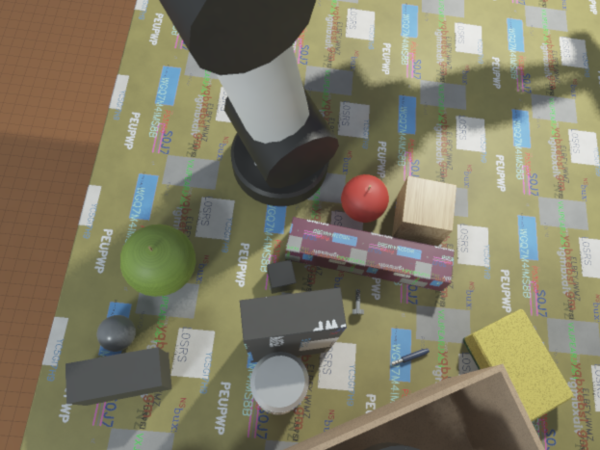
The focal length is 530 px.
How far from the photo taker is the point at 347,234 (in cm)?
63.3

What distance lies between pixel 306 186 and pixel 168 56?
28.6 centimetres

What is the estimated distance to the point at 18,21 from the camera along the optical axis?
176.6 centimetres

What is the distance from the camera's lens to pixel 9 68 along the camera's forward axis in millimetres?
1703

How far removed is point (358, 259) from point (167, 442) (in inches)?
11.44

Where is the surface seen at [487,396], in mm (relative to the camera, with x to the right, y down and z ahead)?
(181, 165, 502)

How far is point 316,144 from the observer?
1.898 feet

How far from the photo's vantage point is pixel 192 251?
60.8cm

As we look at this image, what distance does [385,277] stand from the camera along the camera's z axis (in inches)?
25.51

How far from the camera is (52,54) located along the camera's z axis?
1.729m

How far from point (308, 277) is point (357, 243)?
0.251ft

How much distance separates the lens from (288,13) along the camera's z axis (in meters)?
0.367

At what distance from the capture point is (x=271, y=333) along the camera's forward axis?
457 millimetres

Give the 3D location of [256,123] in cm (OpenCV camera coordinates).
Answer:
(-4.2, -10.0, 52.9)

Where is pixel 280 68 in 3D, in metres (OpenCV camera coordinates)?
(-0.016, -0.132, 0.453)

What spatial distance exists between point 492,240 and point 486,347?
153 mm

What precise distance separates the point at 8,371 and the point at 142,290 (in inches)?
40.35
